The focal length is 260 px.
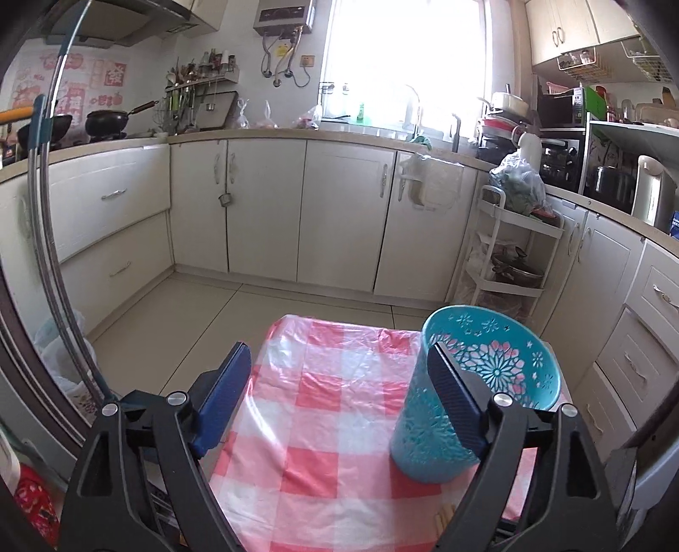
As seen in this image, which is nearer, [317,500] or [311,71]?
[317,500]

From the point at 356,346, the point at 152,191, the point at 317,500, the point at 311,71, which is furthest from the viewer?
the point at 311,71

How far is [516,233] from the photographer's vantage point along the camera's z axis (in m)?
1.03

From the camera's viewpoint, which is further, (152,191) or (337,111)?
(337,111)

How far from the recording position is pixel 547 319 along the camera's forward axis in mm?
866

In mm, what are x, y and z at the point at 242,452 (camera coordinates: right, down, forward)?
(-99, 185, 216)

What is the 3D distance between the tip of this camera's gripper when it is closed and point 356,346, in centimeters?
28.2

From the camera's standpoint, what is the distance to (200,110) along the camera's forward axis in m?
1.26

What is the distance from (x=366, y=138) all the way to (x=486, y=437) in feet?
3.58

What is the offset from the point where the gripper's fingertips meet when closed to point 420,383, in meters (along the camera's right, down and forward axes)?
(0.065, 0.048, 0.053)

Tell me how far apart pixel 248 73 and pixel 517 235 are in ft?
6.08

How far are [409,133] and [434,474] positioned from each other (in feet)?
5.57

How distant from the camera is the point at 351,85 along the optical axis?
1.34m

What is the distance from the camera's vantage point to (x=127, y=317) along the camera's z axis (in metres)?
0.93

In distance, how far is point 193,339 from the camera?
93.0cm

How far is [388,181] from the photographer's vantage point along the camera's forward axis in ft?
3.38

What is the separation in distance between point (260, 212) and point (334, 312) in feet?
1.90

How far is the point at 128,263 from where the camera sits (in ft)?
2.97

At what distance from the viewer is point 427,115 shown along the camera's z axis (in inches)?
54.35

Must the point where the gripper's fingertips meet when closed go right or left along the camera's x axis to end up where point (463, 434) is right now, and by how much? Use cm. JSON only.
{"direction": "right", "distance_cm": 4.3}

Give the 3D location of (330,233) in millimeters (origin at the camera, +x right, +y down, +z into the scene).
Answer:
(-29, -190, 1156)

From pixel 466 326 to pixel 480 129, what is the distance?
59.75 inches

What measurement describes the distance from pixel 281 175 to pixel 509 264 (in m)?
1.04

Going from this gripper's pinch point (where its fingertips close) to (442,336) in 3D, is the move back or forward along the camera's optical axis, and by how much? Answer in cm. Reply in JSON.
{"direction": "forward", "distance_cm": 10.4}

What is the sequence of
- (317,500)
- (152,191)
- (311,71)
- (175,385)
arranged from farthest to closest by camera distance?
(311,71)
(152,191)
(175,385)
(317,500)

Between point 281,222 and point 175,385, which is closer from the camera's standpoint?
point 175,385

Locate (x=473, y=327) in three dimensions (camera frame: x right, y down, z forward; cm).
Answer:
(14.0, 5.3, 24.0)
